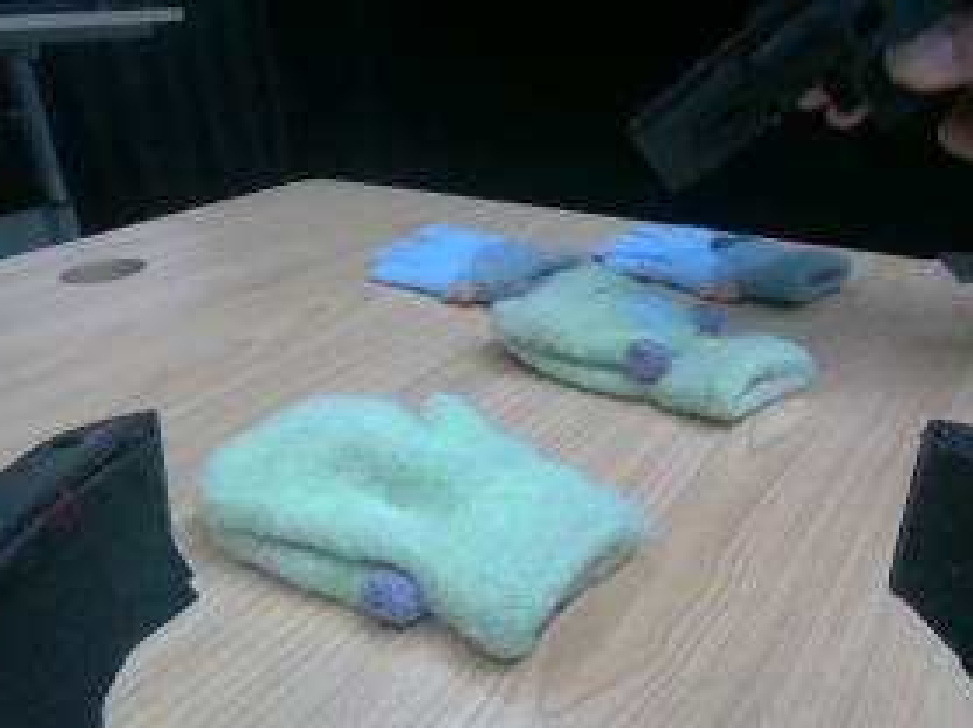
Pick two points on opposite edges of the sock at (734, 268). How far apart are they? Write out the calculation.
Real span ≈ 12.5 cm
Edges: (601, 245), (835, 286)
Span in pixels = √((835 − 601)² + (286 − 245)²) = 238 px
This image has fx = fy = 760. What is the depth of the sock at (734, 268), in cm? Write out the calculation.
Depth = focal length × real span ÷ span in pixels = 760 × 12.5 ÷ 238 = 39.9 cm
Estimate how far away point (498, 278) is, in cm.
36.9
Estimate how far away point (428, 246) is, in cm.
43.8
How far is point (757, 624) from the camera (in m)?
0.185
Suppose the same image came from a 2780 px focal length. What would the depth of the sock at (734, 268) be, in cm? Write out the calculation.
Depth = focal length × real span ÷ span in pixels = 2780 × 12.5 ÷ 238 = 146.0 cm
